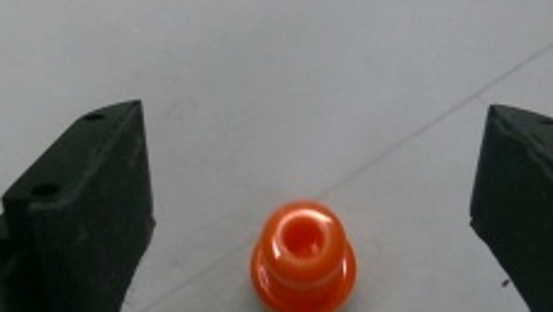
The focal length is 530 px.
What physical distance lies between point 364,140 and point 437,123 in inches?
0.88

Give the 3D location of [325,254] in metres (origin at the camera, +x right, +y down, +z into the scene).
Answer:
(0.010, 0.021, 0.111)

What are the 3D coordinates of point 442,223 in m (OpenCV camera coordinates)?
(0.045, 0.018, 0.142)

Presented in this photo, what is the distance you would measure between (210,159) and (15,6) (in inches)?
3.67

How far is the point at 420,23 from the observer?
172 mm

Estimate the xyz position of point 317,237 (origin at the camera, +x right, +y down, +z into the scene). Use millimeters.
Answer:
(9, 18, 114)

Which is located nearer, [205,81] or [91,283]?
[91,283]

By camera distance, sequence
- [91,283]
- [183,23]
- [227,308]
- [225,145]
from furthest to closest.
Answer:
[183,23], [225,145], [227,308], [91,283]

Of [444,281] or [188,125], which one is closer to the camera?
[444,281]

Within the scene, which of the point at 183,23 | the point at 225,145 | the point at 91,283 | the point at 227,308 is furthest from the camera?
the point at 183,23

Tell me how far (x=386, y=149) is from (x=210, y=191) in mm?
52

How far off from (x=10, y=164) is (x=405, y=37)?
12.7 centimetres

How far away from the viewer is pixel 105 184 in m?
0.09

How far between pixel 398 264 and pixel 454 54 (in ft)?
0.23

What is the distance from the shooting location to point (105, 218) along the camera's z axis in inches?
3.44

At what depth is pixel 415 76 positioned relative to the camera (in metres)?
0.16

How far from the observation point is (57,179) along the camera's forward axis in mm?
81

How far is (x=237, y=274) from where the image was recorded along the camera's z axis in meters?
0.14

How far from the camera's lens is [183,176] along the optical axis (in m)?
0.15

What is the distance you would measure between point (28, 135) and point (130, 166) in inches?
3.12

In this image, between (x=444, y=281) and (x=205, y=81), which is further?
(x=205, y=81)

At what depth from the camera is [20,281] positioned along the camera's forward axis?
0.08 m

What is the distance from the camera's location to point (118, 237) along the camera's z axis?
0.301 feet
